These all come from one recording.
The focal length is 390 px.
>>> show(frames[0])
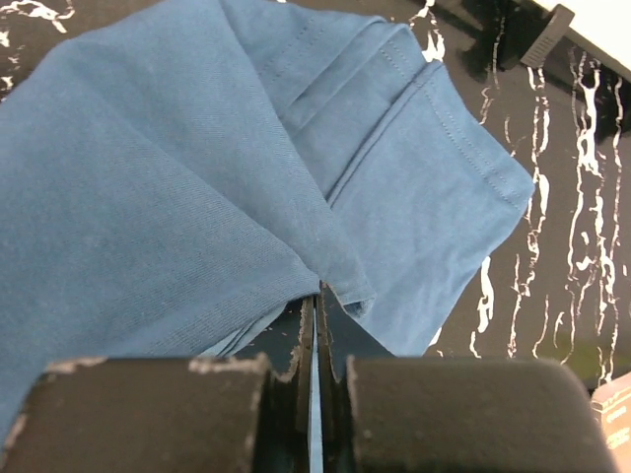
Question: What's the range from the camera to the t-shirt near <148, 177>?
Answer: I'd say 13 cm.

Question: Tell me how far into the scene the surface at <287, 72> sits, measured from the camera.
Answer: Depth: 17 cm.

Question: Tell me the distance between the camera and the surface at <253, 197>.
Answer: It's 15 cm away.

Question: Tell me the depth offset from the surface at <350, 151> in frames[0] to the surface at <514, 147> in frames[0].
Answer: Around 6 cm, I think.

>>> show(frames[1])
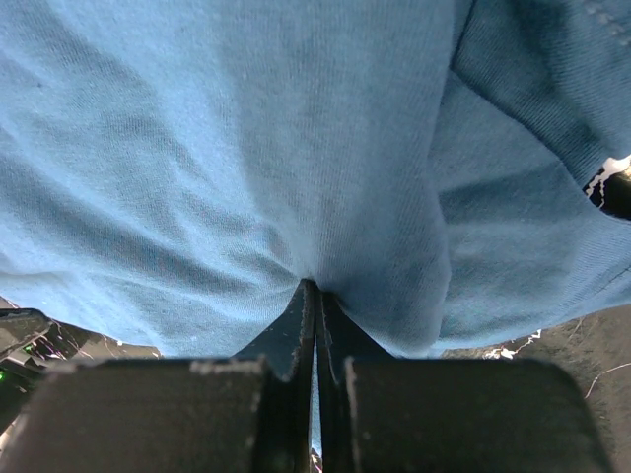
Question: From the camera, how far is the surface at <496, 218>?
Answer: Around 11 cm.

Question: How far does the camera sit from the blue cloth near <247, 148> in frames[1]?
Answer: Around 11 cm.

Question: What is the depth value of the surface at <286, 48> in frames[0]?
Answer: Depth: 17 cm.

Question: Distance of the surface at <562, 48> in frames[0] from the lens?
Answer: Depth: 26 cm.

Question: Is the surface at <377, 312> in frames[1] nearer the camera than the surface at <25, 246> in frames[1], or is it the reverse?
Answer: Should be the surface at <377, 312> in frames[1].

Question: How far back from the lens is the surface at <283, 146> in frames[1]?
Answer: Somewhere near 11 cm.

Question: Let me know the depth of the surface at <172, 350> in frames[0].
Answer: Its depth is about 12 cm.

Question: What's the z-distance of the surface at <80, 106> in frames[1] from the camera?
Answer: Depth: 13 cm.

